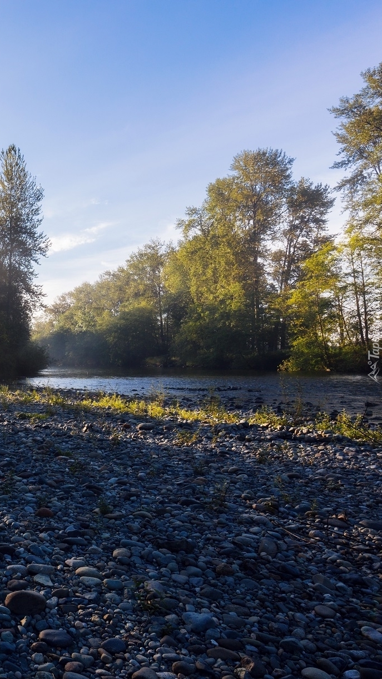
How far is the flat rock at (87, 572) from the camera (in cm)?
382.4
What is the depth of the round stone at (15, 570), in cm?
372.5
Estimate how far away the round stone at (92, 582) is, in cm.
368.9
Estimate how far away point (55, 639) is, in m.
2.924
